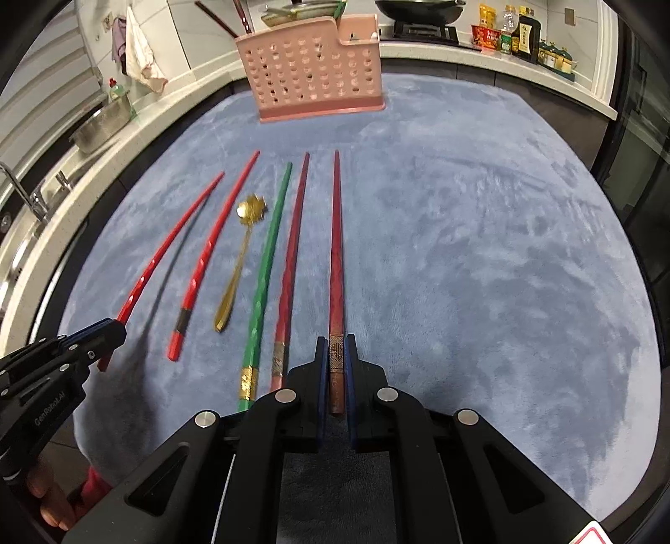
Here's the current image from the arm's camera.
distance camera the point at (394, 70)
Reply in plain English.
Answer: Its depth is about 53.6 cm.
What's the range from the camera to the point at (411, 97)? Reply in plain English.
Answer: 31.9 cm, roughly.
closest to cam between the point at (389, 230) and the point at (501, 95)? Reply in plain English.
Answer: It looks like the point at (389, 230) is nearer.
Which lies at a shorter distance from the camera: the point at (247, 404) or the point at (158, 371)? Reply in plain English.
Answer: Should be the point at (247, 404).
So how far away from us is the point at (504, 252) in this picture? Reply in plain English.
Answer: Somewhere near 15.7 cm.
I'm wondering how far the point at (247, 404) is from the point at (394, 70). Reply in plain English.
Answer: About 80.3 cm apart.
